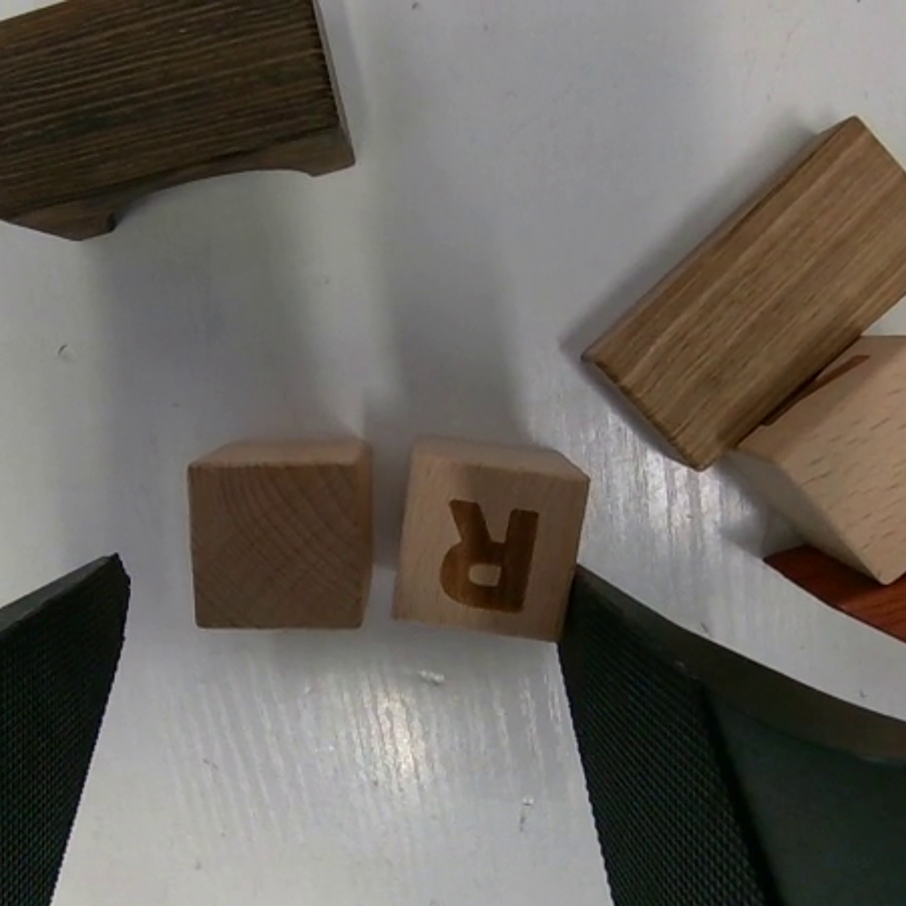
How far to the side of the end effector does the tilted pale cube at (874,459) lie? 8.8 centimetres to the right
